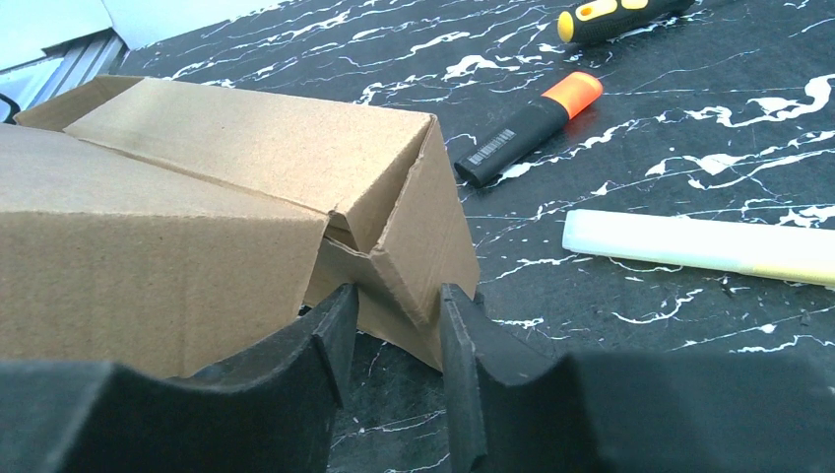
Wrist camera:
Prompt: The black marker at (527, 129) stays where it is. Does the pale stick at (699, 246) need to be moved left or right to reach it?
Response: left

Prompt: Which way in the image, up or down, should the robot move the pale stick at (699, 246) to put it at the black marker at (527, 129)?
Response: up

